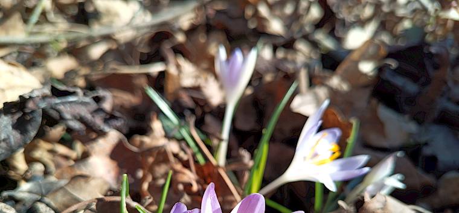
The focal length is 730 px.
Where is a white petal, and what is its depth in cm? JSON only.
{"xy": [243, 76], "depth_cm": 43.6}
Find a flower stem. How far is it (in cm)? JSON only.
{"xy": [225, 134], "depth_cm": 44.0}
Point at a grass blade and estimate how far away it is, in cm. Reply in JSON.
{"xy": [265, 145], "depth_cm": 41.3}
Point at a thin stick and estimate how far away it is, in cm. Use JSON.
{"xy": [213, 160], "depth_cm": 42.6}
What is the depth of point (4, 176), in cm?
40.1
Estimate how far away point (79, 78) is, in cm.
48.3
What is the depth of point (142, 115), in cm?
49.3
